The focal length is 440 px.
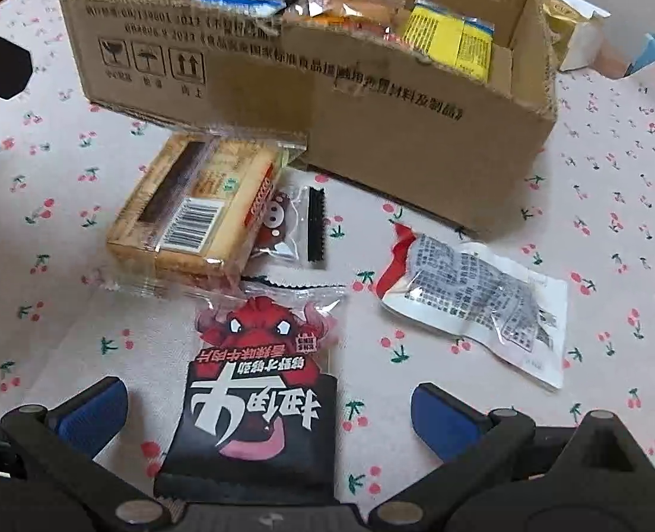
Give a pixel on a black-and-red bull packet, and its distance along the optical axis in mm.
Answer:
[262,404], 135 mm

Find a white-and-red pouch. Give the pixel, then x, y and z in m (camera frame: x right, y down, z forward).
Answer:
(482,301), at (0.064, 0.014, 0.174)

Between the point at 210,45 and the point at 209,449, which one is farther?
the point at 210,45

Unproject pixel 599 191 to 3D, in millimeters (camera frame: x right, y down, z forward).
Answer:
(188, -52, 258)

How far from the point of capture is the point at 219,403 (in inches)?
5.21

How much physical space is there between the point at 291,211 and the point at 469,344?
3.86 inches

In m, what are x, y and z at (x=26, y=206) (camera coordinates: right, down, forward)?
(-0.152, -0.032, 0.187)

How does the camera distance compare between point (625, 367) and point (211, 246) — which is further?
point (625, 367)

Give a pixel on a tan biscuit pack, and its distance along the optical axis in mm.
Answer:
(191, 218), 161 mm

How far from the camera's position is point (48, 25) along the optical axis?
30.4 centimetres

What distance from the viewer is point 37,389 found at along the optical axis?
0.138 metres

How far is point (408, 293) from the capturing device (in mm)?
171

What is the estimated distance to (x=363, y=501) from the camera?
0.450 feet

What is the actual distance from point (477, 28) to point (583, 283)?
21.2cm

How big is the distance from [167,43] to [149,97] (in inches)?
1.66

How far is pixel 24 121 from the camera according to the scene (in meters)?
0.224

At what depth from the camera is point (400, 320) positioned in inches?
7.09

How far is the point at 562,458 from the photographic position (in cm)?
7.0

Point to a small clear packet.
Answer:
(292, 225)

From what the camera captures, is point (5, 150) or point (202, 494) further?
point (5, 150)

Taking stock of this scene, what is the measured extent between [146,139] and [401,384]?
0.182 meters

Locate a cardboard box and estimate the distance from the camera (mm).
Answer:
(405, 128), 178 mm
